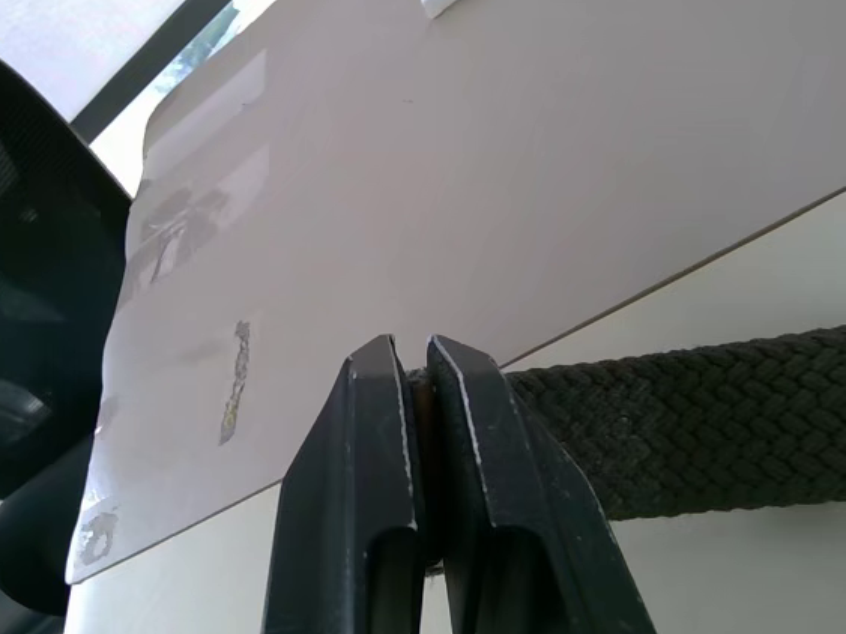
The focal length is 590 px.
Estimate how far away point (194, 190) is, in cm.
39.5
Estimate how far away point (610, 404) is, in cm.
10.0
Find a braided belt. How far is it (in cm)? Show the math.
Pixel: (696, 427)
Edges: (676, 350), (698, 512)
Apparent size = √((698 - 676)² + (512 - 350)²) = 163 px
Real size ≈ 2.7 cm
Depth = focal length × real size / apparent size = 590 × 2.7 / 163 = 9.8 cm
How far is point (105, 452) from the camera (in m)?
0.293
